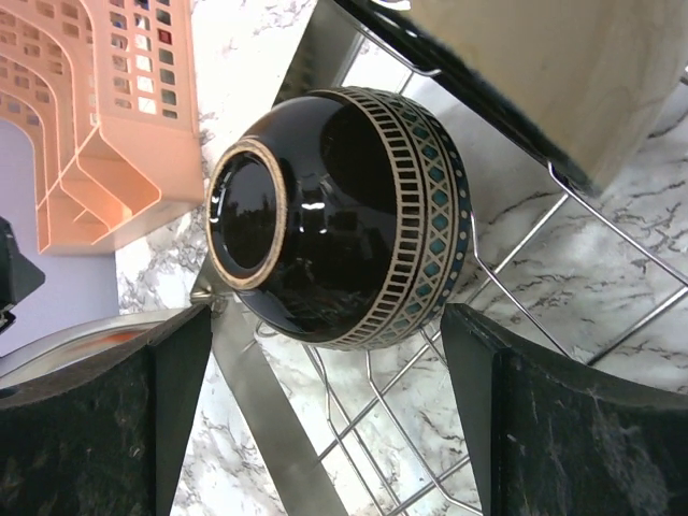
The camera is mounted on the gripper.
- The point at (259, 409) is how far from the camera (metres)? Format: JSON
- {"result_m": 0.23}
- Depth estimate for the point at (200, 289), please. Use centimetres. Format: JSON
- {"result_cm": 26}
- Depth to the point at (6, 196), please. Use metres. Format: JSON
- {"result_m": 0.57}
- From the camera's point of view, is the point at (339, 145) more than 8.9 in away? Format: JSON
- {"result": false}
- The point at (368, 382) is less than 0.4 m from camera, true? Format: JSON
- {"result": true}
